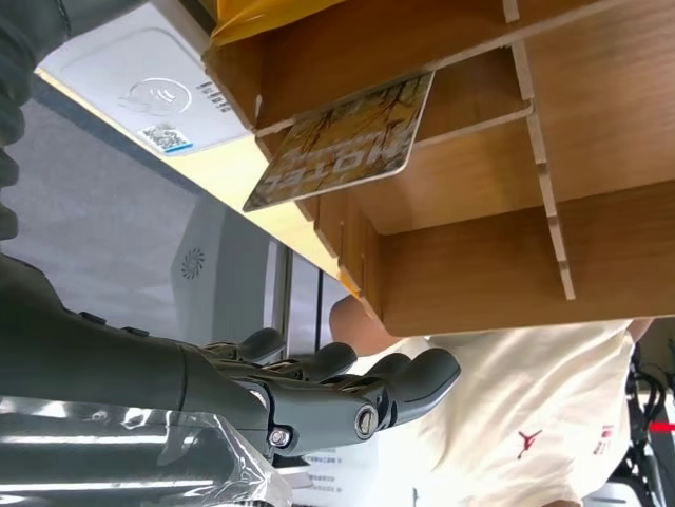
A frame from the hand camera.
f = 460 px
| the point at (618, 157) distance to camera | 21 centimeters |
| camera depth of the box near (632, 117) | 19 centimeters |
| the box near (632, 117) / the point at (149, 74) distance | 22 centimeters |
| the point at (497, 260) camera distance | 24 centimeters |
| the point at (652, 137) depth from viewpoint | 20 centimeters |
| the point at (428, 285) camera range | 25 centimeters |
